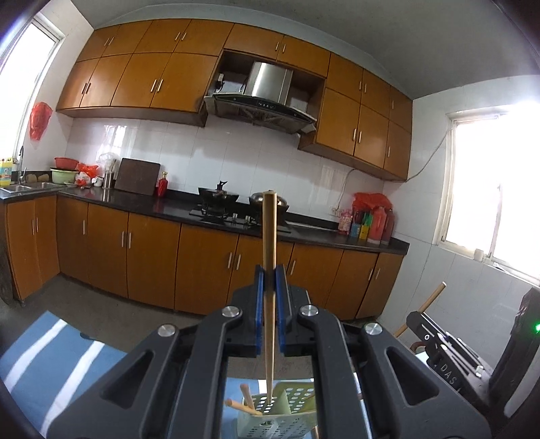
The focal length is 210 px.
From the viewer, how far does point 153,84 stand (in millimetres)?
1173

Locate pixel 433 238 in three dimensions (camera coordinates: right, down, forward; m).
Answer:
(1.429, 0.156, 1.392)

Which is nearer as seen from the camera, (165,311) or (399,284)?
(165,311)

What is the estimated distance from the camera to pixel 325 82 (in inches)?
57.25

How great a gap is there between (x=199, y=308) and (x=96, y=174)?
1.59 m

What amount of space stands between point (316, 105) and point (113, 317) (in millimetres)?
2320

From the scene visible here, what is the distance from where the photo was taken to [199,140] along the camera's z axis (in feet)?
5.57

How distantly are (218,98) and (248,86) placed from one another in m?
0.32

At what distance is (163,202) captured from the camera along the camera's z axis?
4.889 ft

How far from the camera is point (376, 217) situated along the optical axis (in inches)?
70.14

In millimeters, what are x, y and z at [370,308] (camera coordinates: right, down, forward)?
(976, 847, 1705)

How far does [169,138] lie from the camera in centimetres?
163.4

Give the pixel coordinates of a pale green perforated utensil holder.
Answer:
(290,410)

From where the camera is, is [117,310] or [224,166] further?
[224,166]

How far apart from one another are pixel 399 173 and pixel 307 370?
1.93 m

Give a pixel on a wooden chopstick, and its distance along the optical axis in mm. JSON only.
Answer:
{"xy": [269, 243], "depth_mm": 105}

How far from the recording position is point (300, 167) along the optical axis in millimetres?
1930

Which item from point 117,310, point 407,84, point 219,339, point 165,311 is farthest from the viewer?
point 407,84

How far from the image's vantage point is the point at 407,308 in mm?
1473
